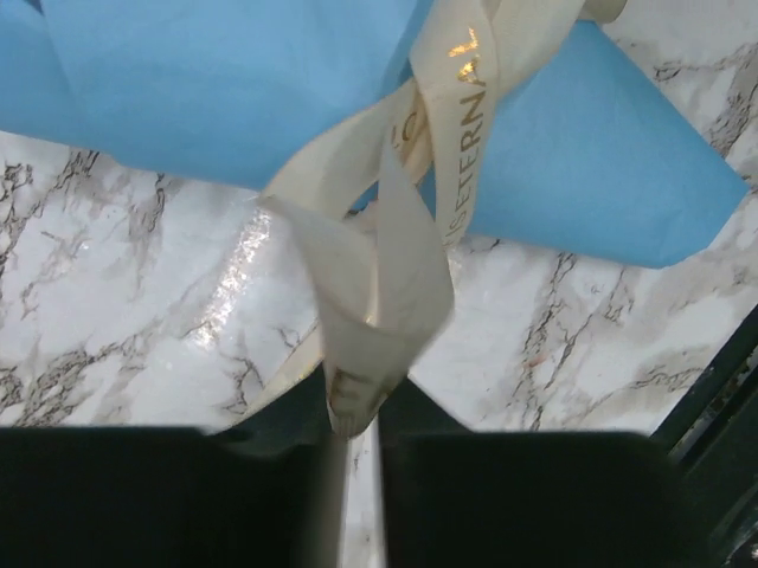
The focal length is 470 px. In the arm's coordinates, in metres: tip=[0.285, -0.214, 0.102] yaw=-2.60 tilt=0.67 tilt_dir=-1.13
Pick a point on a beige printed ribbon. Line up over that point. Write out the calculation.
Beige printed ribbon: pixel (482, 56)
Where the gripper would land: (356, 292)
Gap right in the picture ≈ 0.035 m
Gap up in the picture ≈ 0.087 m
Picture right, in the arm's axes = (cos(yaw), sin(yaw)) = (cos(-2.60), sin(-2.60)) = (-0.857, -0.516)
Picture up, in the arm's axes = (-sin(yaw), cos(yaw)) = (0.516, -0.857)
Move = gap right · picture right + gap up · picture up = 0.035 · (-0.857, -0.516) + 0.087 · (0.516, -0.857) = (0.015, -0.093) m
Goal = tip + move = (0.285, -0.214) + (0.015, -0.093) = (0.300, -0.307) m
Distance to move = √(0.015² + (-0.093)²) = 0.094 m
Lined up already (within 0.02 m)? 0.094 ≥ 0.02, so no
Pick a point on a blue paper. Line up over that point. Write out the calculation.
Blue paper: pixel (182, 88)
Where the gripper would land: (356, 292)
Gap right in the picture ≈ -0.050 m
Gap up in the picture ≈ 0.079 m
Picture right, in the arm's axes = (cos(yaw), sin(yaw)) = (cos(-2.60), sin(-2.60)) = (-0.857, -0.516)
Picture up, in the arm's axes = (-sin(yaw), cos(yaw)) = (0.516, -0.857)
Move = gap right · picture right + gap up · picture up = -0.050 · (-0.857, -0.516) + 0.079 · (0.516, -0.857) = (0.084, -0.042) m
Goal = tip + move = (0.285, -0.214) + (0.084, -0.042) = (0.369, -0.256) m
Distance to move = √(0.084² + (-0.042)²) = 0.094 m
Lined up already (within 0.02 m)? 0.094 ≥ 0.02, so no
